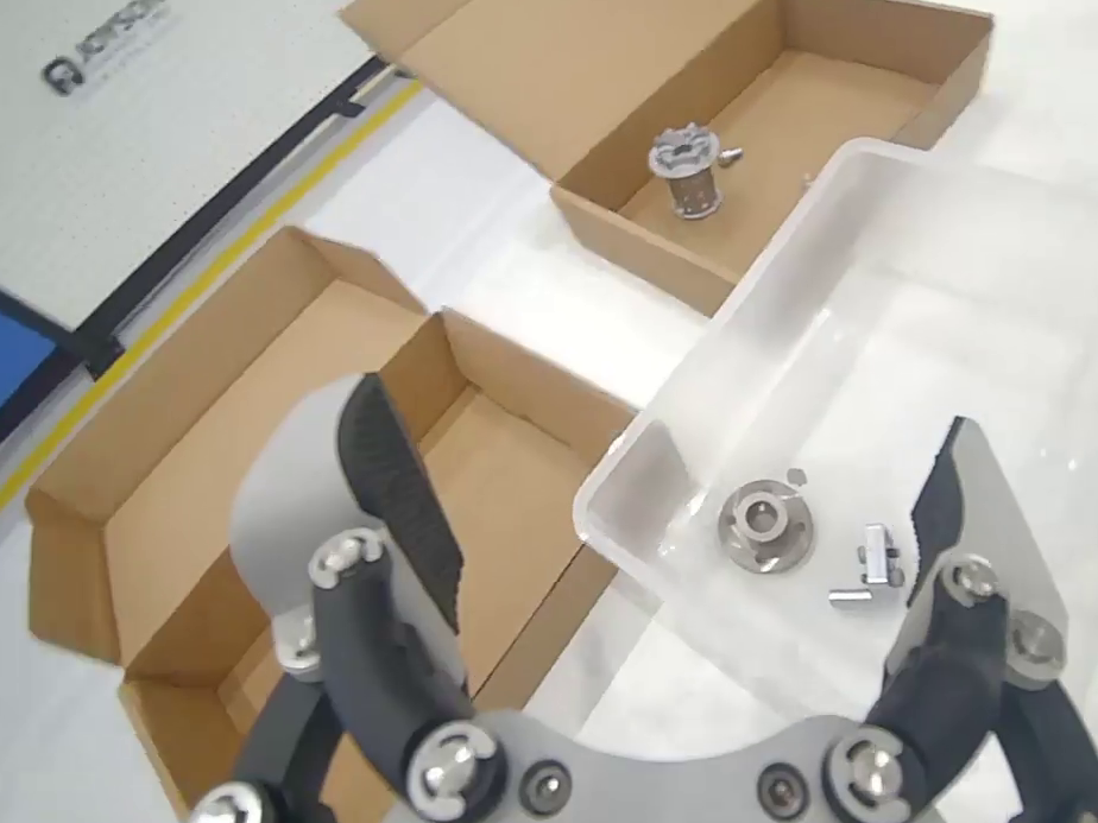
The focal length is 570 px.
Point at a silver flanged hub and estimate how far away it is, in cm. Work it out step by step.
Location: (765, 524)
Endpoints: (718, 526), (813, 526)
Size in the image = 813 − 718 = 95 px
Physical size ≈ 5.6 cm
Depth = focal length × physical size ÷ size in the image = 570 × 5.6 ÷ 95 = 33.6 cm
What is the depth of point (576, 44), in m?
0.512
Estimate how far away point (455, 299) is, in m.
0.512
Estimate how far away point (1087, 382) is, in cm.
33.8
